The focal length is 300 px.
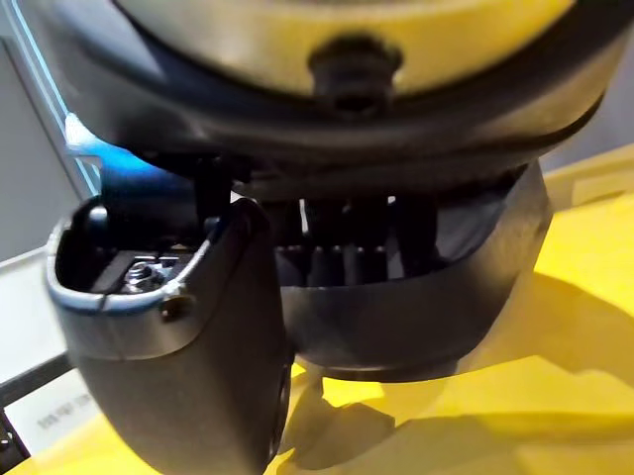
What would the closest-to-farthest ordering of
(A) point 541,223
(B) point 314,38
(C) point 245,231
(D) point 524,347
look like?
(B) point 314,38 → (C) point 245,231 → (D) point 524,347 → (A) point 541,223

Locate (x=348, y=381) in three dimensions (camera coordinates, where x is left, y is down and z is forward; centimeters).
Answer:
(-0.9, 4.7, 10.2)

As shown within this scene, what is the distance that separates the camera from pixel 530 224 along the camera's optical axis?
0.12 m

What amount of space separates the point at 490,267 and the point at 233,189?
0.09 m

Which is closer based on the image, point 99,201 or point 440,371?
point 99,201

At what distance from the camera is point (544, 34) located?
4.3 cm

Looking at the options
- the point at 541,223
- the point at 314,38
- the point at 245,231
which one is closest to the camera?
the point at 314,38

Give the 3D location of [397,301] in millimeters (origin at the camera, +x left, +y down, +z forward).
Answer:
(-24, 19, 97)

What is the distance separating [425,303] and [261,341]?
5.6cm

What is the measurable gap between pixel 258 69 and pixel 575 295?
111 millimetres

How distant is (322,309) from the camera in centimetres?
10.0

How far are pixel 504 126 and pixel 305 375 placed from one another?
0.11m

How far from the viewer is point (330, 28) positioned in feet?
0.13

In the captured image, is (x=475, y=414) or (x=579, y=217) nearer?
(x=475, y=414)

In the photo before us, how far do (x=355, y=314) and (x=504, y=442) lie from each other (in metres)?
0.05

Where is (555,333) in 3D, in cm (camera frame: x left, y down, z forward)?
(-6.8, 2.7, 8.7)

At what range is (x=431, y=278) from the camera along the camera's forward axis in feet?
0.30

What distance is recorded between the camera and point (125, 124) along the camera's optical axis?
53 mm

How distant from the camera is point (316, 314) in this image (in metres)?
0.10

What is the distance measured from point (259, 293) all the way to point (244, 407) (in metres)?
0.02

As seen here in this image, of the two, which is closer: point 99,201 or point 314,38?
point 314,38

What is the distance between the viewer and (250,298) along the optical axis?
0.209 ft

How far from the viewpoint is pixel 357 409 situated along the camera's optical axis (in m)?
0.09
